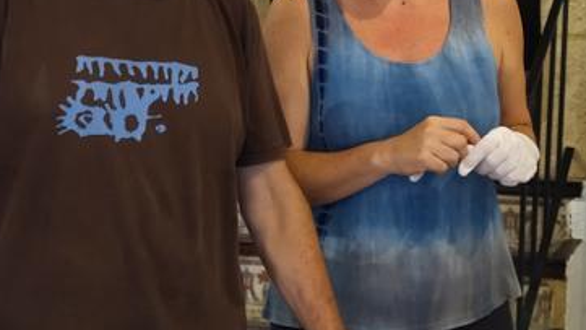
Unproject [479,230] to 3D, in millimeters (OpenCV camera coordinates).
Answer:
(306, 107, 1717)

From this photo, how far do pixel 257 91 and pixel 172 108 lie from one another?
0.19 meters

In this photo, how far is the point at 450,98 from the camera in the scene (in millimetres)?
1673

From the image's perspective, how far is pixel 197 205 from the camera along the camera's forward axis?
56.4 inches

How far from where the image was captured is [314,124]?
170cm

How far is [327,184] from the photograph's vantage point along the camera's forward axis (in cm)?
164

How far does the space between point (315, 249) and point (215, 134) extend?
0.27 m

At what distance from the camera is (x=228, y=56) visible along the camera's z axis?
59.1 inches

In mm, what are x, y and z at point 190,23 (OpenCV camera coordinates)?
(-136, -191, 1449)

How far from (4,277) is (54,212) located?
10 centimetres

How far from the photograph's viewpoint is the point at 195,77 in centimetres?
144

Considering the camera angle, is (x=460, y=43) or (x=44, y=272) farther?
(x=460, y=43)

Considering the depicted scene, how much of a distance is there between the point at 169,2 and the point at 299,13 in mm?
304

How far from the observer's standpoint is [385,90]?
167 centimetres

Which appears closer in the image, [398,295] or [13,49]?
[13,49]

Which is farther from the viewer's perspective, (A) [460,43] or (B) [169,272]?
(A) [460,43]

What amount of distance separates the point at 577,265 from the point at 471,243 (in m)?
2.11

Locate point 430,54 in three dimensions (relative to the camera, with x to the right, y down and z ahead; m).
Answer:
(0.22, -0.18, 1.68)

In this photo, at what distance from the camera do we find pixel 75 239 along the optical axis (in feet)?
4.40

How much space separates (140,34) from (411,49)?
484 millimetres

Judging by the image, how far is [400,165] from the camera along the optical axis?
155cm
